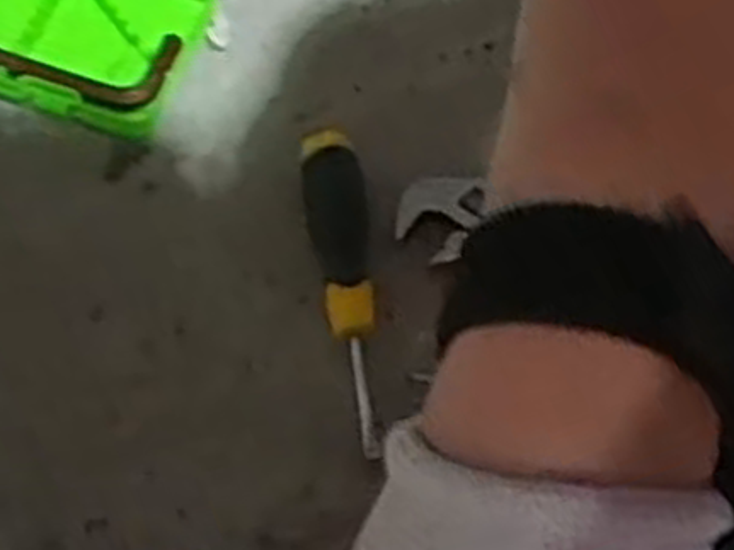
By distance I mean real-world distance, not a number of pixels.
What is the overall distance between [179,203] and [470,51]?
0.173 metres

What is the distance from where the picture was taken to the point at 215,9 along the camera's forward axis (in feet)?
2.260

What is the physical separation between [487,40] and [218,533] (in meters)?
0.299

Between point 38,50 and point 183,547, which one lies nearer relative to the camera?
point 183,547

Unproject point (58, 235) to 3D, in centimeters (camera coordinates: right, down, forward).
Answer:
(-14.5, -1.8, 62.6)

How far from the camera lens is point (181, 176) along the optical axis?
2.128 ft

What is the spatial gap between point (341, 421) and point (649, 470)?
38.1cm

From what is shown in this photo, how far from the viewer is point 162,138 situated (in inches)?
25.67

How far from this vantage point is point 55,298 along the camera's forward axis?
61.3cm

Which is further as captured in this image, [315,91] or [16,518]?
[315,91]

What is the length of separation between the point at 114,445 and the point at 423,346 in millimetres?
144

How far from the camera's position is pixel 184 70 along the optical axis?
2.191ft

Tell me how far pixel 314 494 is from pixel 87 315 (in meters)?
0.139

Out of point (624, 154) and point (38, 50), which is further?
point (38, 50)

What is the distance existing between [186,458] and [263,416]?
38 mm

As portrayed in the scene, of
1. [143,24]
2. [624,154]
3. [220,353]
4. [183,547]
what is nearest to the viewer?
[624,154]

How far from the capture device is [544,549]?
0.653ft

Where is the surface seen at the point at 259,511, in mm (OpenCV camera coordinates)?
(-46, 101, 563)

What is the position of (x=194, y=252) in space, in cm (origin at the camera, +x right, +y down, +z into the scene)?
(-8.2, -1.0, 63.0)

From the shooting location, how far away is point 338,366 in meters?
0.599

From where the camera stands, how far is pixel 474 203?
64.3cm

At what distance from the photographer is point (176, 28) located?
681mm

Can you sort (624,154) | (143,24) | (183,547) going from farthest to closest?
1. (143,24)
2. (183,547)
3. (624,154)
